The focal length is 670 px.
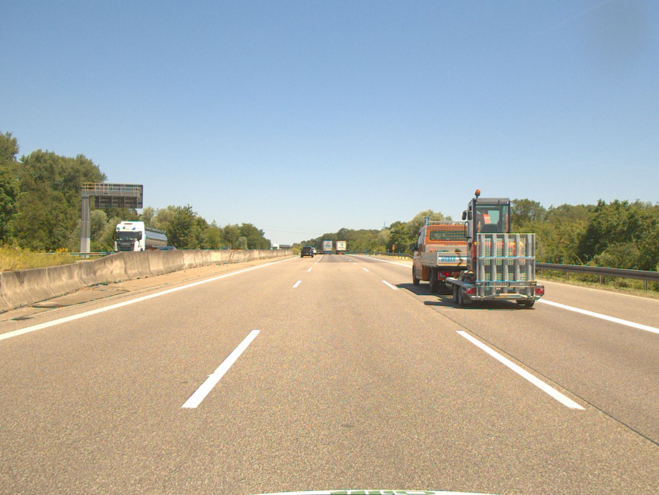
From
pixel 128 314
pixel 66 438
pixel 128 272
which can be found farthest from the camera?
pixel 128 272

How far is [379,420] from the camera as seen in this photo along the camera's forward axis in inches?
232

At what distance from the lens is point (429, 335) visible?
37.5 ft

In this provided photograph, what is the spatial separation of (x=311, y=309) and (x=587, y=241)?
2634cm

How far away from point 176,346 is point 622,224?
1253 inches

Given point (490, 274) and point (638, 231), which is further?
point (638, 231)

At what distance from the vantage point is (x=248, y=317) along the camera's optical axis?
14.2 meters

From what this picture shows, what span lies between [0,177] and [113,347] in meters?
59.8

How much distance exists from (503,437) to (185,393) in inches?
128

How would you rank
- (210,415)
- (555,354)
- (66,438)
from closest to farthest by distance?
(66,438) < (210,415) < (555,354)

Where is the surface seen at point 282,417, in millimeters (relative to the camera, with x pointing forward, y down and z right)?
(5992, 1453, -421)

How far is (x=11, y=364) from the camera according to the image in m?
8.51

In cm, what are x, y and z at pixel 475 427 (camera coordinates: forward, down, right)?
(561, 145, 124)

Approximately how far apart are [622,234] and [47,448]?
36535mm

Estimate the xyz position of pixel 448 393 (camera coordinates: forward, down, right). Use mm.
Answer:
(6890, 1442, 1235)

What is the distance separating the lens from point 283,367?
838cm

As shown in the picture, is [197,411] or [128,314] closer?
[197,411]

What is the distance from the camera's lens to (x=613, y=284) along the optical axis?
26.7 meters

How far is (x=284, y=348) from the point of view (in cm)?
997

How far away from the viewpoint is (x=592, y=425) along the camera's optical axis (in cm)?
575

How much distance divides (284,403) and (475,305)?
34.0ft

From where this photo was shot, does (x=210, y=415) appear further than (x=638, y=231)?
No

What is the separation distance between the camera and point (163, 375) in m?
7.82
